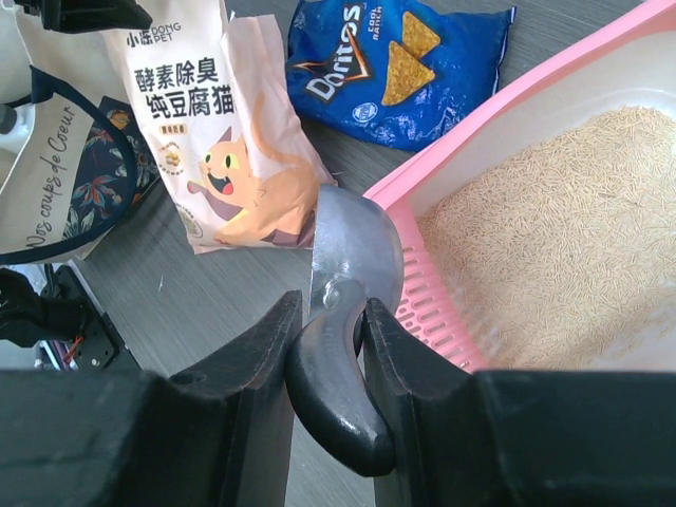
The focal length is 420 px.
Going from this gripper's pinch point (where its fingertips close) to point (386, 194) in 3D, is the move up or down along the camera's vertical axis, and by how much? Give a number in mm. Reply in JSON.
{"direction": "up", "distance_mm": 70}

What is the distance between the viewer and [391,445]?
0.072 metres

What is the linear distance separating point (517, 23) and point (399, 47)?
132 millimetres

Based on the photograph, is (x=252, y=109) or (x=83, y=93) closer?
(x=252, y=109)

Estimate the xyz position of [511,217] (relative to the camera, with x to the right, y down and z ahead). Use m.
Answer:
(0.171, -0.036, 0.411)

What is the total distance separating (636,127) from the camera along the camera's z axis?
38.4 centimetres

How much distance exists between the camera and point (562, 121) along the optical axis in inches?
15.51

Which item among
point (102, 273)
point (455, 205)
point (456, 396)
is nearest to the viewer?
point (456, 396)

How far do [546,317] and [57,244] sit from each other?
1.774ft

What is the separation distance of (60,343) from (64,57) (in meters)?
0.422

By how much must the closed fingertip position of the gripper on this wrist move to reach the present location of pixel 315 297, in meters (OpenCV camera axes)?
(-0.006, -0.001, 0.009)

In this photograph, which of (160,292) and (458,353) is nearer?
(458,353)

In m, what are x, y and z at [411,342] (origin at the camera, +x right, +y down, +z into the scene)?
(0.017, 0.021, 0.098)

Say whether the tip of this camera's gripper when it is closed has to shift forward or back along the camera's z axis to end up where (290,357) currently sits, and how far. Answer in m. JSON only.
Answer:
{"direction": "back", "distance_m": 0.047}

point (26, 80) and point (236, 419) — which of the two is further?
point (26, 80)

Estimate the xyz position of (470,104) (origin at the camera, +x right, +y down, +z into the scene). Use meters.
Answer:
(0.133, -0.152, 0.419)

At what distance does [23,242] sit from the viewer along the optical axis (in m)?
0.480

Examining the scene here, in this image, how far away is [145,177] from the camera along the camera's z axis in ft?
1.929

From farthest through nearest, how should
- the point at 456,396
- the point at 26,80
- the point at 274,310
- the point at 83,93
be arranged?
1. the point at 26,80
2. the point at 83,93
3. the point at 274,310
4. the point at 456,396

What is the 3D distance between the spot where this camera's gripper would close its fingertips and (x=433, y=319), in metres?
0.213

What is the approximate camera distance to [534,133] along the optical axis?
1.294 ft

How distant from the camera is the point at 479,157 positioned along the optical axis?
39.3 centimetres

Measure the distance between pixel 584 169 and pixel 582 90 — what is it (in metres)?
0.079

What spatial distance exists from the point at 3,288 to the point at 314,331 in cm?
56.7

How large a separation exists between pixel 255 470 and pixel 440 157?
12.02 inches

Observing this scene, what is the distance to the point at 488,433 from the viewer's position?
0.115 feet

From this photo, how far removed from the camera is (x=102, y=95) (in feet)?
1.595
